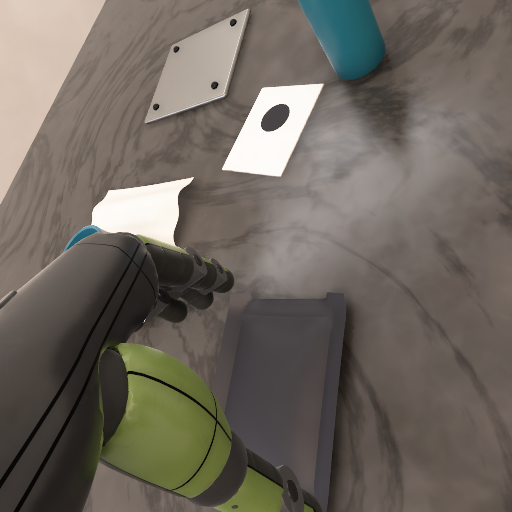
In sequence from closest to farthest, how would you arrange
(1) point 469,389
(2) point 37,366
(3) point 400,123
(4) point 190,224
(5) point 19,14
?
(2) point 37,366
(1) point 469,389
(3) point 400,123
(4) point 190,224
(5) point 19,14

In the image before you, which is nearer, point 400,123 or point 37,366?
point 37,366

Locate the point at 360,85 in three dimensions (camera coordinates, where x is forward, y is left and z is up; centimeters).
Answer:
(44.3, -11.7, 19.2)

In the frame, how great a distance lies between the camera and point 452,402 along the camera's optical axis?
277 millimetres

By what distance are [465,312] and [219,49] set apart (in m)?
0.544

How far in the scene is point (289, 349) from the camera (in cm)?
35.0

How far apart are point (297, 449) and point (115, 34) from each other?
3.274 ft

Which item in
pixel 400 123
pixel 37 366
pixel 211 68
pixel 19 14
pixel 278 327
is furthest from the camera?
pixel 19 14

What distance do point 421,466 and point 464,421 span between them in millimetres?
43

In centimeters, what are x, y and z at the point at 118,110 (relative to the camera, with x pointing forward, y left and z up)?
(76.5, 26.7, 28.3)

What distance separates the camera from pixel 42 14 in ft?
4.475

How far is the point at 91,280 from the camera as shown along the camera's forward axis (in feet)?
0.342

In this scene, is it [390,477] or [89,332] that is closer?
[89,332]

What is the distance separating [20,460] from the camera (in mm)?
65

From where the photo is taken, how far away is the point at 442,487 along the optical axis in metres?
0.261

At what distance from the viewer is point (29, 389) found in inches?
2.82

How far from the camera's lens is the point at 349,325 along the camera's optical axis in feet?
1.115

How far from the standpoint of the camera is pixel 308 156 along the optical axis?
0.444 m

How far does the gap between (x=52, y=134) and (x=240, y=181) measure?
0.643 metres

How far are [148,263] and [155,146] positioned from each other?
0.549m

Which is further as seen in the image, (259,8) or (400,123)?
(259,8)

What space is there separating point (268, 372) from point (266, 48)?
46.2 centimetres

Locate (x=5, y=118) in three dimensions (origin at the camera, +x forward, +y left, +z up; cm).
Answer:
(129.4, 82.3, 45.2)
